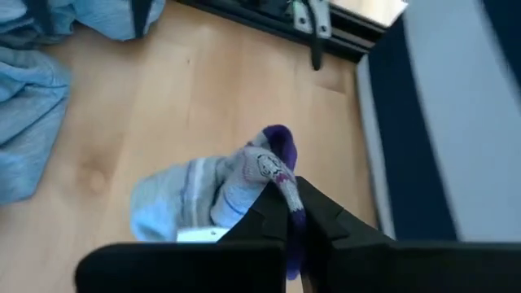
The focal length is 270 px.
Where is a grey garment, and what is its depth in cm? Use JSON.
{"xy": [35, 80], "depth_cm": 19.1}
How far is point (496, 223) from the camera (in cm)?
16.9
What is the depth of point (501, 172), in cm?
16.8
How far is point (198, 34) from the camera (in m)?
0.30
